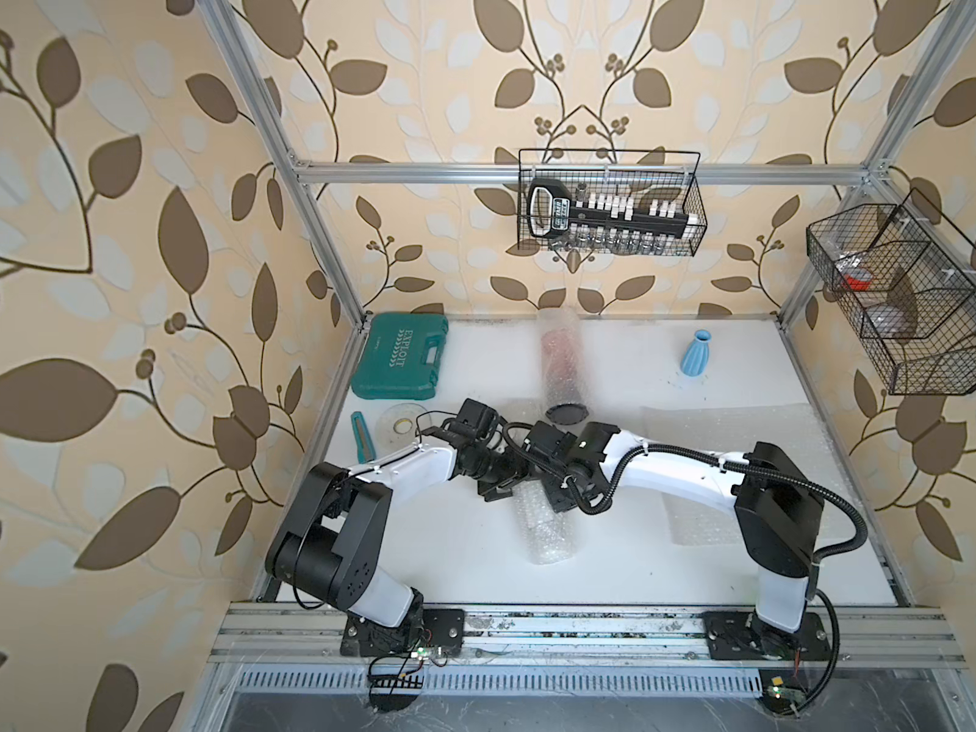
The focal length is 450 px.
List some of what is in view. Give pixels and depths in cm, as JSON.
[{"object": "black socket tool set", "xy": [598, 221], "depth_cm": 86.2}, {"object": "aluminium frame rail base", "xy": [517, 668], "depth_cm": 72.6}, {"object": "red item in basket", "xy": [848, 282], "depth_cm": 82.7}, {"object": "bubble wrapped red vase", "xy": [561, 335], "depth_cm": 105.9}, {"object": "green plastic tool case", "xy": [400, 357], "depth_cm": 108.0}]
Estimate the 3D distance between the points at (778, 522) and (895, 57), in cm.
85.5
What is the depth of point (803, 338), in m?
1.24
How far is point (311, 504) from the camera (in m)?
0.47
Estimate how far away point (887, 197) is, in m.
0.87
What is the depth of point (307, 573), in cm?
44.6
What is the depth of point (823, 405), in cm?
111.2
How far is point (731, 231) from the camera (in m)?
1.05
